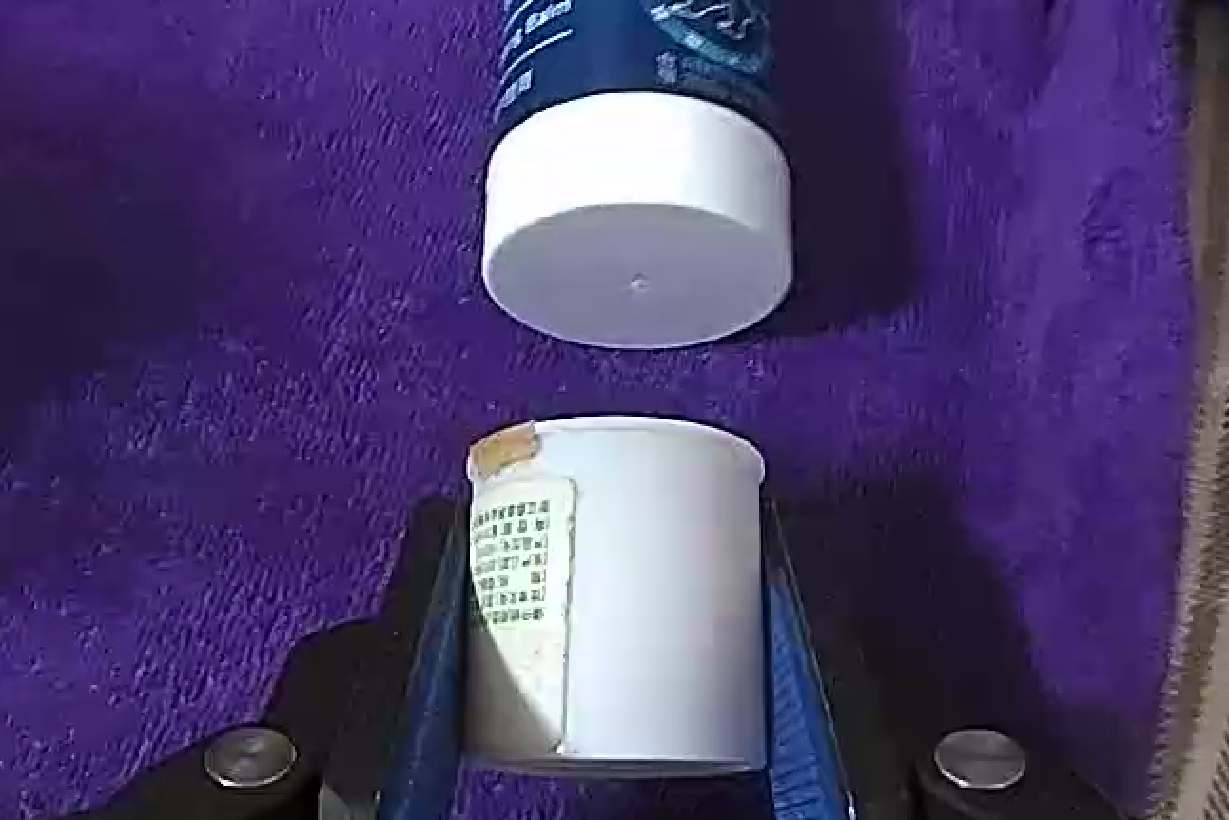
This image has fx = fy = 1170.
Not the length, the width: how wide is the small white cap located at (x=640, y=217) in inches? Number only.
1.3
